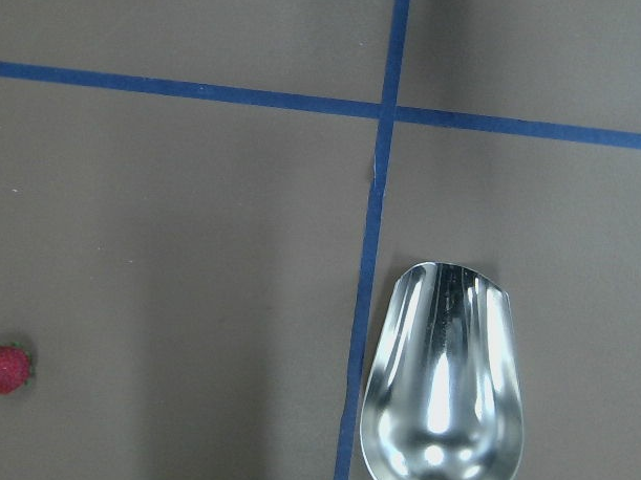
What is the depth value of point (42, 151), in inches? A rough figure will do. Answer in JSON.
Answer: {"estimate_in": 13}
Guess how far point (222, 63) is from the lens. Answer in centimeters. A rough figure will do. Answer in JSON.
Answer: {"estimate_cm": 32}
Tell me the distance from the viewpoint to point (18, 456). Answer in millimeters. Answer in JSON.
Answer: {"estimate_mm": 333}
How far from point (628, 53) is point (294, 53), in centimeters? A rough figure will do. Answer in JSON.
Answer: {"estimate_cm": 22}
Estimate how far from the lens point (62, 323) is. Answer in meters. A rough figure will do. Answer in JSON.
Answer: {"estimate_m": 0.33}
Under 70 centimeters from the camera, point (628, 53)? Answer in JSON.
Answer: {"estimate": true}
